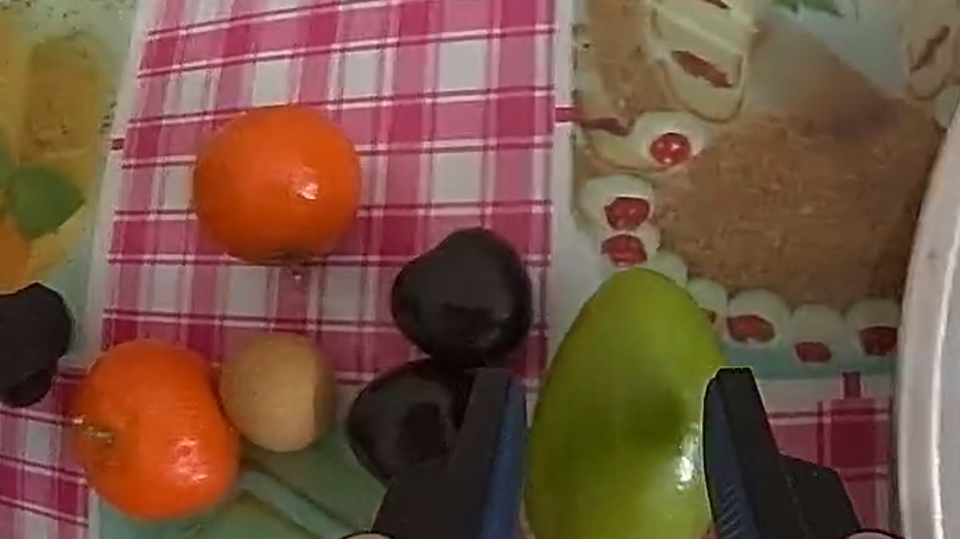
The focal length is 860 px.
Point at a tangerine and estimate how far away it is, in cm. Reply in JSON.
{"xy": [279, 170], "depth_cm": 16.1}
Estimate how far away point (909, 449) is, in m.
0.12
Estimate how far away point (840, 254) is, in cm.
16.7
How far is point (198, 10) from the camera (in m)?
0.21
